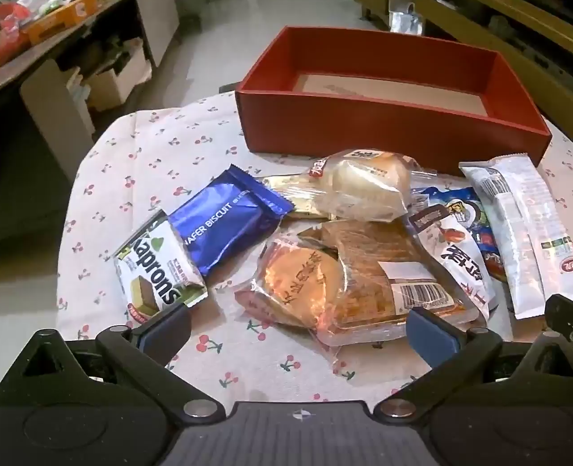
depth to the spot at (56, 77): 39.2 centimetres
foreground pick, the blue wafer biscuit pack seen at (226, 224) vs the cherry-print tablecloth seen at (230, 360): The cherry-print tablecloth
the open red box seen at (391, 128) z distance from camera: 25.8 centimetres
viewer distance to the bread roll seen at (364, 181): 20.8 centimetres
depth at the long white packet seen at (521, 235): 18.9 centimetres
